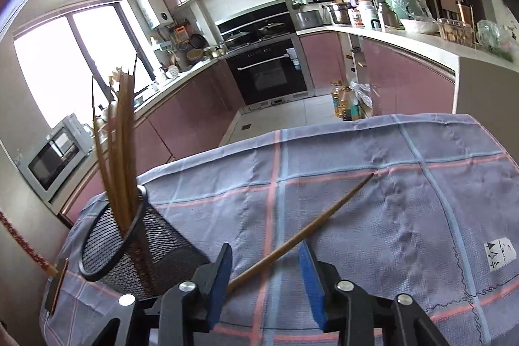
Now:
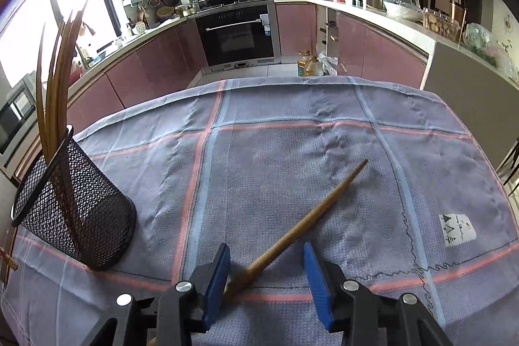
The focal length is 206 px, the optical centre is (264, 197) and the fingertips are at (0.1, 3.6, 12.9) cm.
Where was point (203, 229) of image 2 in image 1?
[283, 280]
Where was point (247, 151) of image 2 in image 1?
[316, 205]
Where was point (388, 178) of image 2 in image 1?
[439, 216]
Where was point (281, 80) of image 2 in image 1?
[333, 127]
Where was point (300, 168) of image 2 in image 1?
[365, 216]
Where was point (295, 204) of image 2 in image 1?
[365, 250]
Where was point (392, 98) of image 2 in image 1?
[434, 131]
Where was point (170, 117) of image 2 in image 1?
[232, 170]
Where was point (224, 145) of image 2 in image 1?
[294, 199]
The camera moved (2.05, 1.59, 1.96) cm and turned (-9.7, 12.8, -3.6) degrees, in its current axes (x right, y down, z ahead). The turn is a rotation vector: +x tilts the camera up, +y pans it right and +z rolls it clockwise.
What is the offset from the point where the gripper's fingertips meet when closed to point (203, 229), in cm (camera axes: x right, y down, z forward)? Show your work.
Same point in image 1: (283, 280)
Lens distortion: too large to triangulate
Estimated depth ≈ 14.2 cm
Right of the camera ≈ -4.4 cm
Down from the camera ≈ 2.3 cm
From the fingertips = (right, down, depth) − fingertips = (-4.4, 2.3, 14.2) − (0.1, 3.6, 12.9) = (-4.5, -1.3, 1.3) cm
Between the fingers? no
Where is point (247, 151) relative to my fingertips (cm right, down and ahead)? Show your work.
Same point in image 1: (316, 205)
Lens distortion: small
Corrected for the turn = (316, 205) rotated by (9.7, -12.8, 3.6) degrees = (270, 172)
Parallax in x = 270 − 247 = 23 px
Pixels from centre = 270 − 264 = 6 px
Depth = (focal length × move right − pixels from centre × move ahead) / parallax = (206 × 2.05 − 6 × 1.96) / 23 = (422.3 − 11.76) / 23 = 410.54 / 23 = 17.8 cm
Right of the camera = (x − centre x) × depth / focal length = (247 − 264) × 17.8 / 206 = -1.5 cm
Down from the camera = (y − centre y) × depth / focal length = (151 − 197) × 17.8 / 206 = -4.0 cm
From the fingertips = (right, down, depth) − fingertips = (-1.5, -4.0, 17.8) − (0.1, 3.6, 12.9) = (-1.6, -7.6, 4.9) cm
Between the fingers? no
